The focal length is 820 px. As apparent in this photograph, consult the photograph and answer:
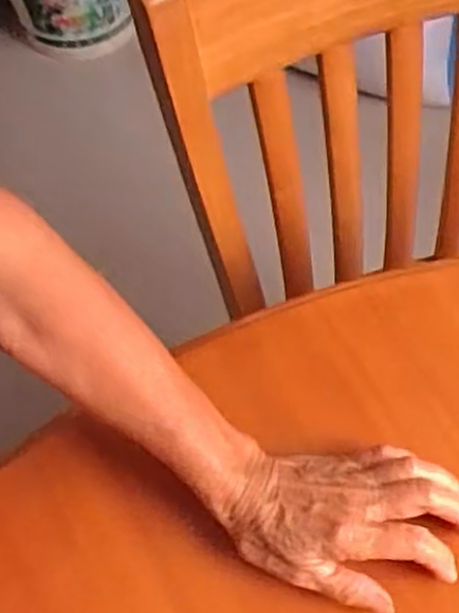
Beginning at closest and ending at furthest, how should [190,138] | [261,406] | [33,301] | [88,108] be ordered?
[33,301] < [261,406] < [190,138] < [88,108]

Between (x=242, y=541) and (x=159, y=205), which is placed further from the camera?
(x=159, y=205)

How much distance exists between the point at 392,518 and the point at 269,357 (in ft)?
0.479

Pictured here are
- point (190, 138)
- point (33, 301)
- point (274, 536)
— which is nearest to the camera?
point (33, 301)

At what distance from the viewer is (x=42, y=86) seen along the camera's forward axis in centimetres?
181.4

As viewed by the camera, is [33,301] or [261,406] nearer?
[33,301]

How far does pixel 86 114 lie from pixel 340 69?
1251 millimetres

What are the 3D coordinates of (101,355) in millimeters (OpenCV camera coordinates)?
(-65, 25, 429)

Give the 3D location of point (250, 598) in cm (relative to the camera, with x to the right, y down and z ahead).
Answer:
(1.2, 17.3, 48.1)

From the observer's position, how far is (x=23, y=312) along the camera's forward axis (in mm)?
412

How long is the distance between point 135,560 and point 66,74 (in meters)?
1.462

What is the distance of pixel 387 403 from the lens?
21.28 inches

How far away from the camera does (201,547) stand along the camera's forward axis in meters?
0.494

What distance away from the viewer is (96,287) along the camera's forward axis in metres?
0.422

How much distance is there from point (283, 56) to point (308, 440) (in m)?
0.289

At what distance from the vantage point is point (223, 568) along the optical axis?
489mm

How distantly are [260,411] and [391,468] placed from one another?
10.2cm

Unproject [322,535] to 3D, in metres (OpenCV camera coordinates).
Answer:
(0.051, 0.127, 0.447)

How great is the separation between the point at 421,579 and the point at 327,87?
387mm

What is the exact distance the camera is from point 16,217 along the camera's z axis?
0.395m

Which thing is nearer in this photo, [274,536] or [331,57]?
[274,536]

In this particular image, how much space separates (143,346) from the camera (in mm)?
441

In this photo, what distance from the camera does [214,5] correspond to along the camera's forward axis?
0.556 metres
